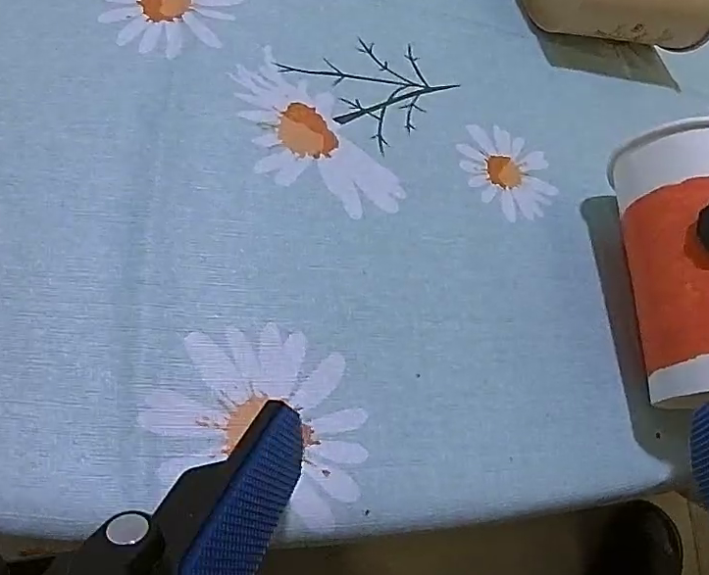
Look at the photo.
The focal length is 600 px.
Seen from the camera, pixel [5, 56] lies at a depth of 6.8 inches.
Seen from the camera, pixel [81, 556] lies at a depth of 3.0 inches.
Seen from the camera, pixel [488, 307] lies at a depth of 7.6 inches.
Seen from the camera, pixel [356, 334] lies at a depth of 7.0 inches.
